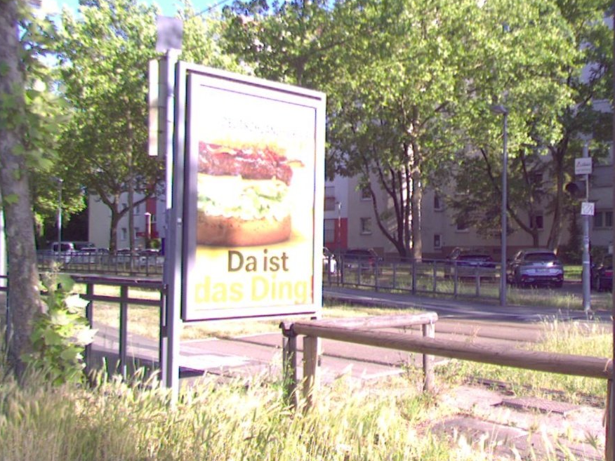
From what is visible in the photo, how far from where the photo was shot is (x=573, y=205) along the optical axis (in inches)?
1621

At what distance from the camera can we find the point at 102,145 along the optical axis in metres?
36.7

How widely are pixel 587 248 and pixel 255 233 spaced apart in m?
43.0

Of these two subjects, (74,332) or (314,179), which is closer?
(74,332)

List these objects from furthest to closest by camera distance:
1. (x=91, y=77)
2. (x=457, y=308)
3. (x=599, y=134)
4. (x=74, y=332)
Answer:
(x=599, y=134) > (x=91, y=77) > (x=457, y=308) > (x=74, y=332)

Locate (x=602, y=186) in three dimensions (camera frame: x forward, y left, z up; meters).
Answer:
(43.88, -19.35, 2.79)

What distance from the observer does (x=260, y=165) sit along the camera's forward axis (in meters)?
6.00

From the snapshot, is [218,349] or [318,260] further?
[218,349]

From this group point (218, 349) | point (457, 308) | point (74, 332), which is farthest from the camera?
point (457, 308)

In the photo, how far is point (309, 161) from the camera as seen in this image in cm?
632

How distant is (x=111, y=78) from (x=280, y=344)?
2327 centimetres

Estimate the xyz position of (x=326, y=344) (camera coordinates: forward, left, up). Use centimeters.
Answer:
(1004, -29, -157)

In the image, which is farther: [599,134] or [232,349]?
[599,134]

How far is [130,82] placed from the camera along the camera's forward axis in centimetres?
3032

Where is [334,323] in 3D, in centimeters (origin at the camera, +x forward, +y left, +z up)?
(513, -21, -66)

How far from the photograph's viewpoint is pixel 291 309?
241 inches

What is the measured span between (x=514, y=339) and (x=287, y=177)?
18.8 feet

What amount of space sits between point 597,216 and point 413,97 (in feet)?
78.5

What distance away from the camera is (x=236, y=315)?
578cm

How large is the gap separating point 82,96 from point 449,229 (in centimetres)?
3002

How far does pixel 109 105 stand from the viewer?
35081 mm

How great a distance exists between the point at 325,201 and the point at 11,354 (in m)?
4.07

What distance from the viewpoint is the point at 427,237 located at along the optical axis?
51595 mm
